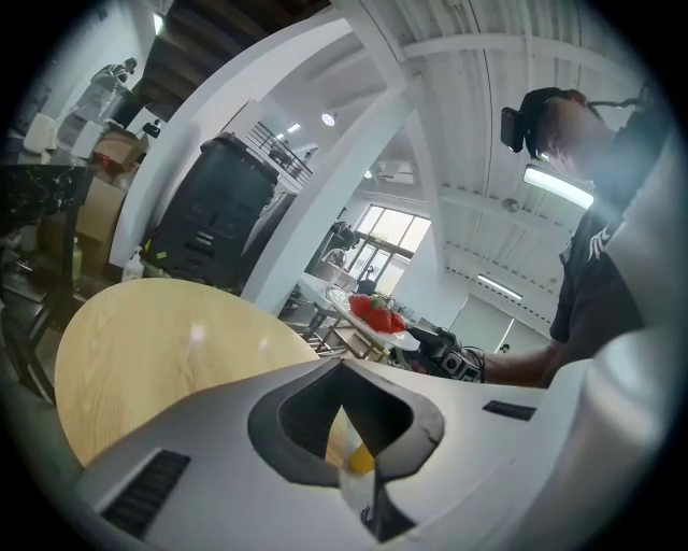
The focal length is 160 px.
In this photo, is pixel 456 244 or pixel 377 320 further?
pixel 456 244

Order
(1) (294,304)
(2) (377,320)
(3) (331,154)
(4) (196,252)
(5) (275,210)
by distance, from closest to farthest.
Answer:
1. (2) (377,320)
2. (4) (196,252)
3. (3) (331,154)
4. (5) (275,210)
5. (1) (294,304)

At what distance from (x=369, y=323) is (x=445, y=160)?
2391 millimetres

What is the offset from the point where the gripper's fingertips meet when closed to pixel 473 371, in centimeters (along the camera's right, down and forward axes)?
(21.5, 11.5, 10.4)

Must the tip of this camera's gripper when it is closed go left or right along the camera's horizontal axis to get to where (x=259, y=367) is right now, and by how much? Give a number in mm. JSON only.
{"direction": "left", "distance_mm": 192}

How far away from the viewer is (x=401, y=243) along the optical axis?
549.9cm

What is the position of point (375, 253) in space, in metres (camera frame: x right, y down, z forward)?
(1.121, -0.796, 5.883)

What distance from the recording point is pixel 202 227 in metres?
0.735

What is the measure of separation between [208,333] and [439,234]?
3.560 meters

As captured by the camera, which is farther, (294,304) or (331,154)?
(294,304)

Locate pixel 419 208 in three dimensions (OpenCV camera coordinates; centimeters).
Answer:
(265.0, -237.9, 525.1)

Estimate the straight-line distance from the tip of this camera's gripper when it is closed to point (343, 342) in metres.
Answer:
0.756

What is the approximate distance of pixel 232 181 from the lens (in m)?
0.746

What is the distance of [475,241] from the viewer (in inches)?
105.60

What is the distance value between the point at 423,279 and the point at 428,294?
0.522m

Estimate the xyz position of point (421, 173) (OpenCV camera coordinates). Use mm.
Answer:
(992, -1313, 1792)

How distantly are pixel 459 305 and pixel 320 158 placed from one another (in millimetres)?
7114

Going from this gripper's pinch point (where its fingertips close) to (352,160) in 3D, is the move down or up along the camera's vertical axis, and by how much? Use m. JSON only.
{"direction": "up", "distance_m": 0.739}

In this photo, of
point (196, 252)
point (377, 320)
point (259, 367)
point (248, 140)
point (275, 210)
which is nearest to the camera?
point (377, 320)

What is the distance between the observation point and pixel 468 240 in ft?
9.331

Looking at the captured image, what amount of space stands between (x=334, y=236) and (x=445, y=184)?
1872mm

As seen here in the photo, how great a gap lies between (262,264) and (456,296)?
533.9cm

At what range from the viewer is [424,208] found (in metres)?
5.122

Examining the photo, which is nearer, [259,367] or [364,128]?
[259,367]

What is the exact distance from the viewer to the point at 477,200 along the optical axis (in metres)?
1.717

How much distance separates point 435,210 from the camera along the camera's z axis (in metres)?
2.333

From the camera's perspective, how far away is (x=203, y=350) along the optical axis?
0.236 m
